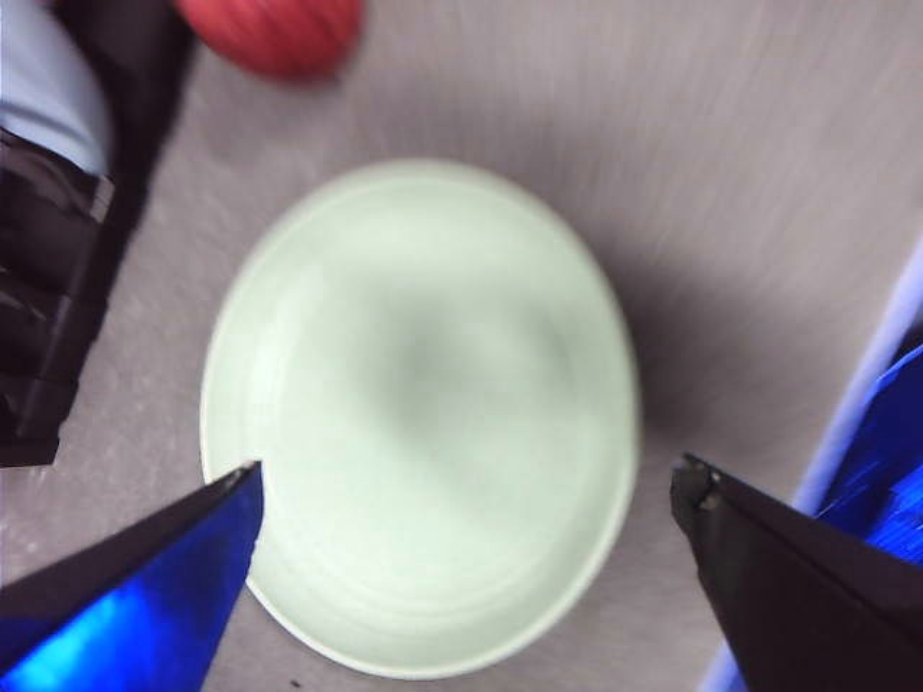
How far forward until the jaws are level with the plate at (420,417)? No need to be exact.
About 15 centimeters
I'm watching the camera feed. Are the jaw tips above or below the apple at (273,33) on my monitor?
Below
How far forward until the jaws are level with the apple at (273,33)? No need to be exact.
About 19 centimeters
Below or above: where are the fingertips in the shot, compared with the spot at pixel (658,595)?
Above
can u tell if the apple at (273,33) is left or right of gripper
Left
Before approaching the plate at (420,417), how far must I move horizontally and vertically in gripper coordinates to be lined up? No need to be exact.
2 centimeters to the left, 6 centimeters down
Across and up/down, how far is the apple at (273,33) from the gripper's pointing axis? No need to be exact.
8 centimeters to the left, 10 centimeters up
